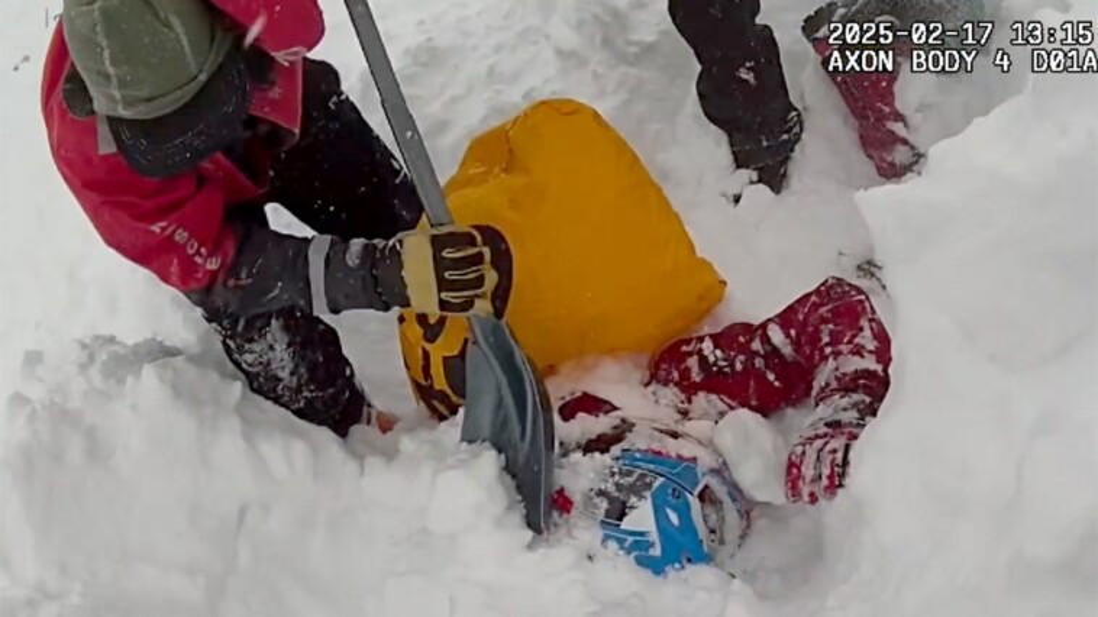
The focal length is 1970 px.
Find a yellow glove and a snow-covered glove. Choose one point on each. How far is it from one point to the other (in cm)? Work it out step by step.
Yellow glove: at (455, 270), depth ≈ 329.1 cm
Snow-covered glove: at (822, 456), depth ≈ 328.5 cm
Gap in the image plane ≈ 68.5 cm
Depth gap = 329.1 − 328.5 = 0.6 cm
Straight-line distance = √(gap in the image plane² + depth gap²) = √(68.5² + 0.6²) = 68.5 cm
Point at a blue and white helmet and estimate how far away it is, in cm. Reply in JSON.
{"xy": [669, 509], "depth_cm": 328.8}
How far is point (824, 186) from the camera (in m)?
4.176
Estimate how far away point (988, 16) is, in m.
4.103
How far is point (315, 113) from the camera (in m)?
3.706
